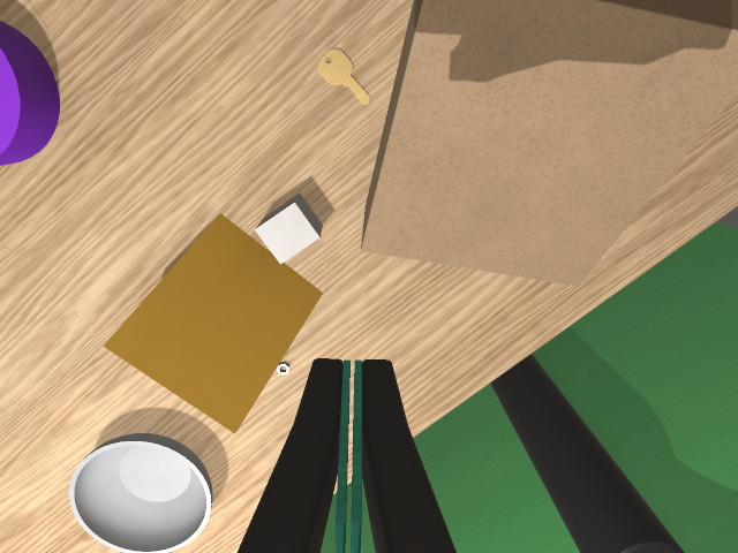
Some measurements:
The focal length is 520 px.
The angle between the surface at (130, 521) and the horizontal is 50 deg.
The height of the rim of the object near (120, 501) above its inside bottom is 3.4 centimetres.
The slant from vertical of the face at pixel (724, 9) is 35 deg.
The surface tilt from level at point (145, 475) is 0 deg.
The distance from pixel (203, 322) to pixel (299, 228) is 9.4 centimetres.
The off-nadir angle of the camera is 18 deg.
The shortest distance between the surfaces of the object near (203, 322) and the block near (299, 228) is 1.0 centimetres.
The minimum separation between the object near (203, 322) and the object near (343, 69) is 12.7 centimetres.
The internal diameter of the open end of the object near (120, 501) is 10.6 centimetres.
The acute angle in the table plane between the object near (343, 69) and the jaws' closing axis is 45 deg.
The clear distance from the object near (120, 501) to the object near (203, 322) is 7.9 centimetres.
